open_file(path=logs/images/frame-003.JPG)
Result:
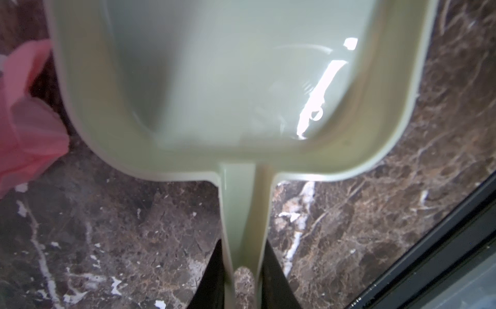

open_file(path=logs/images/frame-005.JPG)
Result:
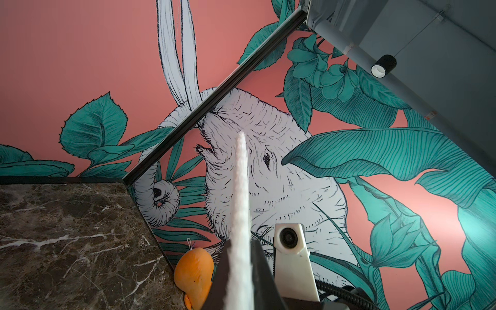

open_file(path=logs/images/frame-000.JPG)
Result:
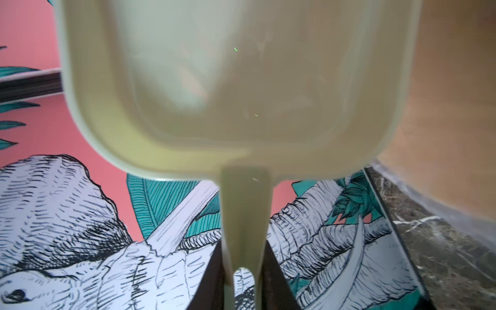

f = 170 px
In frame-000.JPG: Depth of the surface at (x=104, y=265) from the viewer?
The surface at (x=104, y=265) sits 33.3 cm from the camera.
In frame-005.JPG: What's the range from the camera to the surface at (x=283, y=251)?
The surface at (x=283, y=251) appears at a camera distance of 21.4 cm.
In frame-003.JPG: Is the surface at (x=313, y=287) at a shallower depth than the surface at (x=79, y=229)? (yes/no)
No
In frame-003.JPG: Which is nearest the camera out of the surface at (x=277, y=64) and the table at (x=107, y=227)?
In the comparison between the surface at (x=277, y=64) and the table at (x=107, y=227), the closer to the camera is the surface at (x=277, y=64).
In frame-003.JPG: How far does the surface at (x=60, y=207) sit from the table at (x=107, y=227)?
The table at (x=107, y=227) and the surface at (x=60, y=207) sit about 2.8 cm from each other.
